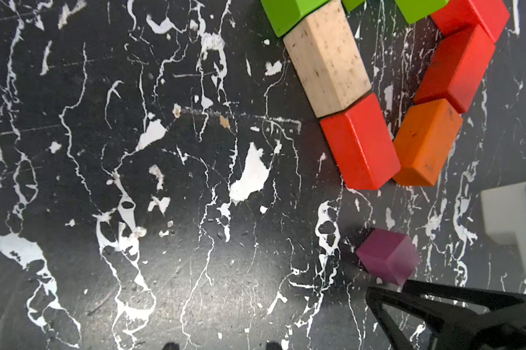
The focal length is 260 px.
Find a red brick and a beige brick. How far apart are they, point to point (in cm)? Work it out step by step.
Red brick: at (355, 130), depth ≈ 18.2 cm
Beige brick: at (322, 47), depth ≈ 16.6 cm
Difference in the image plane ≈ 5.4 cm
Depth difference = 18.2 − 16.6 = 1.6 cm
Straight-line distance = √(difference in the image plane² + depth difference²) = √(5.4² + 1.6²) = 5.6 cm
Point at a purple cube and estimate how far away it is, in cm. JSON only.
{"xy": [387, 252], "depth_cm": 20.8}
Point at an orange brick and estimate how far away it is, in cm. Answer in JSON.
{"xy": [431, 123], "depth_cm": 20.5}
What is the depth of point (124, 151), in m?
0.163
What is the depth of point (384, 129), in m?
0.189
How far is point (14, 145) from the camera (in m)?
0.145
